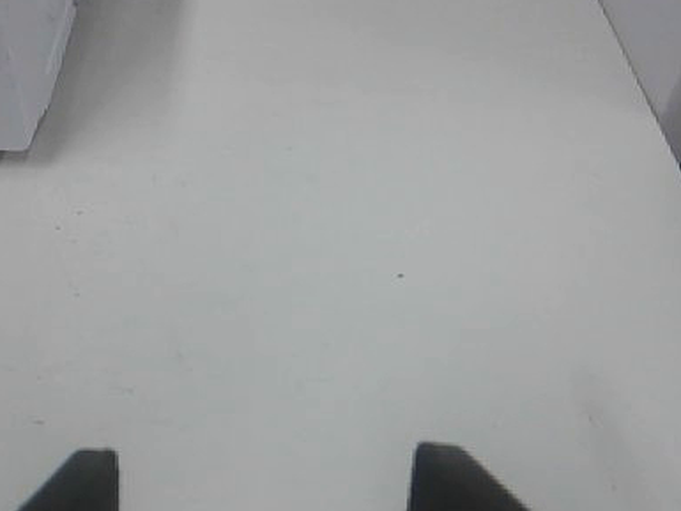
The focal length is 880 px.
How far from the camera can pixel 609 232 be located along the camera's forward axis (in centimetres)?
53.7

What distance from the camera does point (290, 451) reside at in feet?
1.346

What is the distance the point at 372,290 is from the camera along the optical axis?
0.486 metres

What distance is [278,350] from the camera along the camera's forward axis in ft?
1.479

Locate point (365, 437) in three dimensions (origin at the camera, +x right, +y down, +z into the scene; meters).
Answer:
(0.012, 0.087, 0.421)

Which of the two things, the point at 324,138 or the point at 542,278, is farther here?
the point at 324,138

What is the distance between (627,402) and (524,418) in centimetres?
5.4

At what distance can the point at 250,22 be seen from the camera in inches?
26.09

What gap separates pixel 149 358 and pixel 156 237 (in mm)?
86

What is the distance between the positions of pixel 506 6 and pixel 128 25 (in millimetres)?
291

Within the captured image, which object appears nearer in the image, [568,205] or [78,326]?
[78,326]

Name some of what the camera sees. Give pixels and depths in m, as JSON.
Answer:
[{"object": "bare counter", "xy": [319, 243], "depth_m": 0.508}]

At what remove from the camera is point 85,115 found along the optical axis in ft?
1.866

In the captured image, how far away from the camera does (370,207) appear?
0.533 meters

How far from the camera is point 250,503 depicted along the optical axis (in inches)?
15.37

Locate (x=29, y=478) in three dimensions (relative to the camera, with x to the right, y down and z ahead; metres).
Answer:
(-0.140, 0.101, 0.388)

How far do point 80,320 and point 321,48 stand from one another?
0.965 feet
